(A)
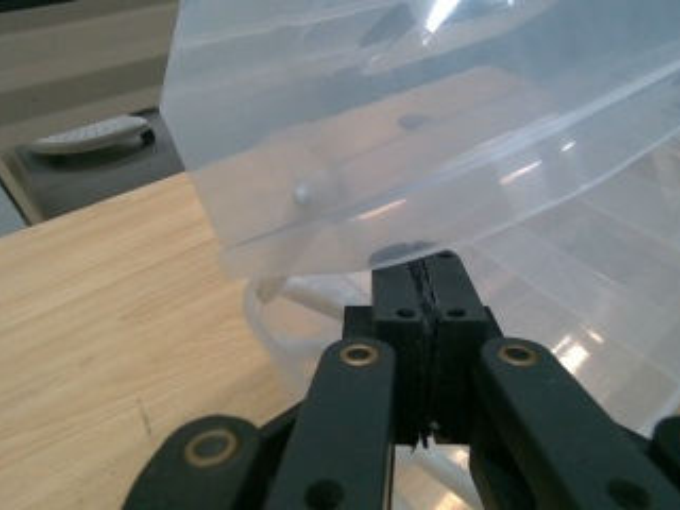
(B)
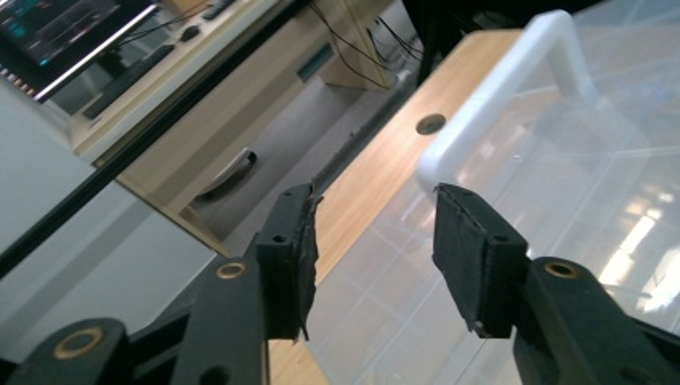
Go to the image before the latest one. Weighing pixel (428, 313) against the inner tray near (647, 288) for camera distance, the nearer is pixel (428, 313).
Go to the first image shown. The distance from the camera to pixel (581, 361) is 0.289 m.
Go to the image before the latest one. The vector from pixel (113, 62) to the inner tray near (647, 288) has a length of 1.398 m.
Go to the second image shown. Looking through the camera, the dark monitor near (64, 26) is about 1.335 m away.
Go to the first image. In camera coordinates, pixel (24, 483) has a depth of 0.269 m.
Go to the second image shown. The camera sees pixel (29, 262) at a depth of 1.138 m.
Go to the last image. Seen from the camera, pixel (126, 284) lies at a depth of 1.343 m.
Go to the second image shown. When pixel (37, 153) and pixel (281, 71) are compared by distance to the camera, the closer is pixel (37, 153).
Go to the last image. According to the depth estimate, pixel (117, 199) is 1.237 m from the camera.
